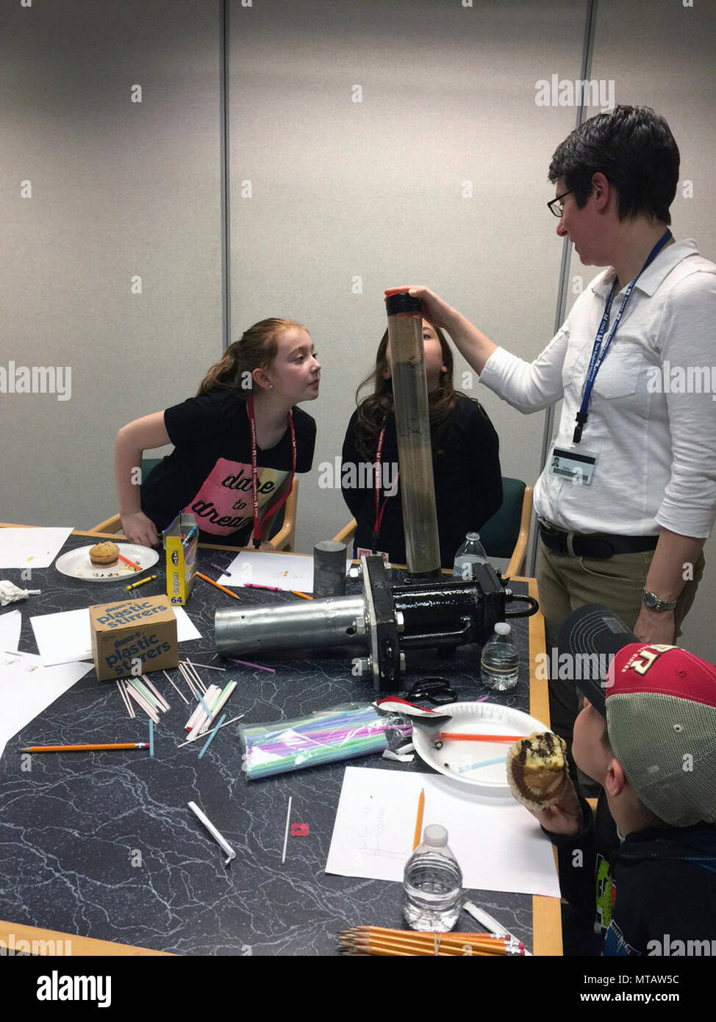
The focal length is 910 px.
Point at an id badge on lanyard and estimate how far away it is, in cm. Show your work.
Pixel: (600, 332)
Edge pixels: (572, 440), (666, 232)
Size in the image = √((666 − 572)² + (440 − 232)²) = 228 px
Physical size ≈ 43.0 cm
Distance from the camera = focal length × physical size ÷ size in the image = 910 × 43.0 ÷ 228 = 171.6 cm
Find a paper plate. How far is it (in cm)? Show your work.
Pixel: (475, 751)
Edge pixels: (421, 757), (547, 726)
Size in the image = √((547 − 421)² + (757 − 726)²) = 130 px
Physical size ≈ 19.0 cm
Distance from the camera = focal length × physical size ÷ size in the image = 910 × 19.0 ÷ 130 = 133.0 cm
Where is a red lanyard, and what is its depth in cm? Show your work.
Pixel: (256, 476)
Edge pixels: (252, 398), (256, 549)
Size in the image = √((256 − 252)² + (549 − 398)²) = 151 px
Physical size ≈ 36.4 cm
Distance from the camera = focal length × physical size ÷ size in the image = 910 × 36.4 ÷ 151 = 219.4 cm
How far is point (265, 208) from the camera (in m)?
2.954
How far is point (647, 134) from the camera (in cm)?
156.7
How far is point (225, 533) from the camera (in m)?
2.239
